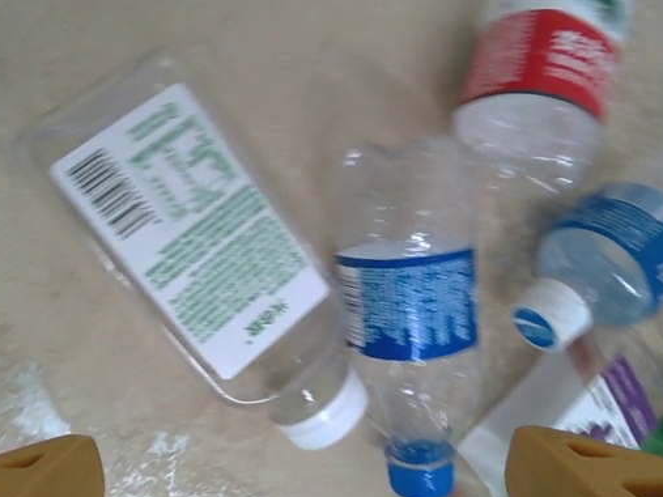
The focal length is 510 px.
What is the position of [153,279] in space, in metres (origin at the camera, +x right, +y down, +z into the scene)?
(-0.060, 0.010, 0.168)

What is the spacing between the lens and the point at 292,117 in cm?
23.2

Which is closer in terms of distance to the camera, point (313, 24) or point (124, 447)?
point (124, 447)

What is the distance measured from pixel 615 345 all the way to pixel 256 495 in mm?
198

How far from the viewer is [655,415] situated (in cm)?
28.1

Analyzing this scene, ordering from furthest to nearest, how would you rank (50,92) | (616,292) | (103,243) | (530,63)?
1. (616,292)
2. (530,63)
3. (50,92)
4. (103,243)

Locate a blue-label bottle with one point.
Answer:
(406, 298)

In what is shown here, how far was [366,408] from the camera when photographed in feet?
0.716

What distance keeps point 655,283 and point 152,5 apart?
0.255 meters

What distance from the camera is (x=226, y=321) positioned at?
17.8 cm

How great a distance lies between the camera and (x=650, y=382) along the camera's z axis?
0.277m

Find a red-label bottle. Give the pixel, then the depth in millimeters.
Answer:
(543, 56), 216 millimeters

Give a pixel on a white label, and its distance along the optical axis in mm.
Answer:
[198, 247], 174 mm

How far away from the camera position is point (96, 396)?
0.646ft

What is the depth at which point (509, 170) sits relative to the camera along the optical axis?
0.235m

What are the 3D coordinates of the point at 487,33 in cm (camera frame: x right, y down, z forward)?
(7.0, -9.7, 23.9)

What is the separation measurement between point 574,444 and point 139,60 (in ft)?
0.652

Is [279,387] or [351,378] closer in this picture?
[351,378]

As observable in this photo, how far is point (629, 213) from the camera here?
0.256 meters

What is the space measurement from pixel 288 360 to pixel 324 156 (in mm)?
95
